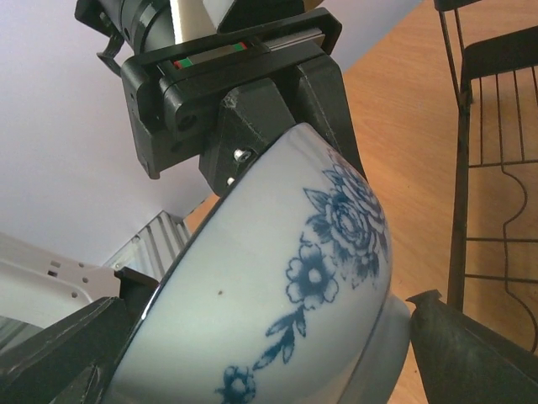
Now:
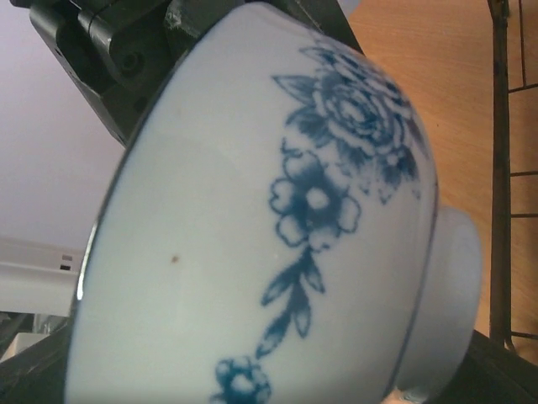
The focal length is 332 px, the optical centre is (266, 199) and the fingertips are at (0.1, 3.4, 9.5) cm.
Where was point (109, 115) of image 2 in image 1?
[151, 150]
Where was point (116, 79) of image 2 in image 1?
[169, 129]
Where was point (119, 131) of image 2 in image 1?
[151, 162]
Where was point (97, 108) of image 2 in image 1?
[140, 141]
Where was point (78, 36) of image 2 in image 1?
[152, 90]
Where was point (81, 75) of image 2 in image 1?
[141, 116]
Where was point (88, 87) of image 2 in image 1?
[144, 126]
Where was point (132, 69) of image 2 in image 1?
[184, 124]
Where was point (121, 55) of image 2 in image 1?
[182, 115]
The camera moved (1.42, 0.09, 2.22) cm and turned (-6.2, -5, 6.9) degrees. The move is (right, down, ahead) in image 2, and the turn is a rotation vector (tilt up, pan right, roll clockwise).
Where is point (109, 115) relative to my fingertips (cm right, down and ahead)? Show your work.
In image 1: (151, 150)
Lens distortion: small
With the camera's turn undone = (151, 150) rotated by (6.2, 5, -6.9) degrees = (174, 127)
Disparity in x = 174 − 109 = 65 px
Pixels from centre = 174 − 266 = -92 px
Depth = (focal length × move right − pixels from centre × move ahead) / disparity = (332 × 1.42 − (-92) × 2.22) / 65 = (471.44 − (-204.24)) / 65 = 675.68 / 65 = 10.4 cm
Right of the camera = (x − centre x) × depth / focal length = (109 − 266) × 10.4 / 332 = -4.9 cm
Down from the camera = (y − centre y) × depth / focal length = (115 − 199) × 10.4 / 332 = -2.6 cm
Offset = (right, down, depth) − fingertips = (-4.9, -2.6, 10.4) − (0.1, 3.4, 9.5) = (-5.0, -6.0, 0.9) cm
Between the fingers? no
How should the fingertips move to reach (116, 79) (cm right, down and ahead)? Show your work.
In image 1: (169, 129)
Lens distortion: small
With the camera's turn undone = (169, 129) rotated by (6.2, 5, -6.9) degrees = (188, 103)
Disparity in x = 188 − 116 = 72 px
Pixels from centre = 188 − 266 = -78 px
Depth = (focal length × move right − pixels from centre × move ahead) / disparity = (332 × 1.42 − (-78) × 2.22) / 72 = (471.44 − (-173.16)) / 72 = 644.6 / 72 = 9.0 cm
Right of the camera = (x − centre x) × depth / focal length = (116 − 266) × 9.0 / 332 = -4.1 cm
Down from the camera = (y − centre y) × depth / focal length = (79 − 199) × 9.0 / 332 = -3.3 cm
Offset = (right, down, depth) − fingertips = (-4.1, -3.3, 9.0) − (0.1, 3.4, 9.5) = (-4.2, -6.7, -0.5) cm
Between the fingers? no
